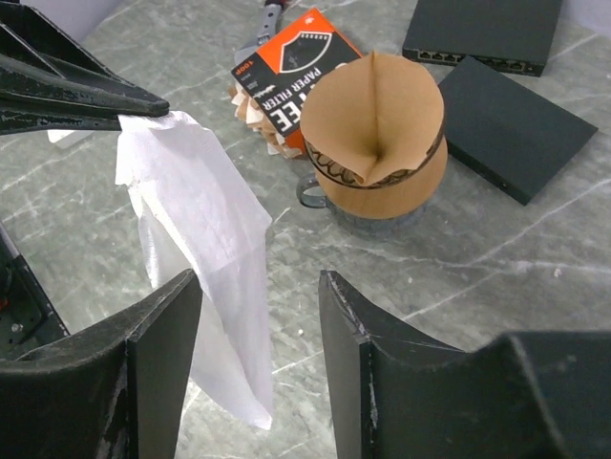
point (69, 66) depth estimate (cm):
16.3
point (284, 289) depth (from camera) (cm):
47.7
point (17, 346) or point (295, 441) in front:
point (295, 441)
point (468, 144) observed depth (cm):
45.8
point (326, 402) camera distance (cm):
43.3
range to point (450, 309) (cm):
43.6
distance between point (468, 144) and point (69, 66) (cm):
40.2
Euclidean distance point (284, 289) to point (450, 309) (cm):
17.7
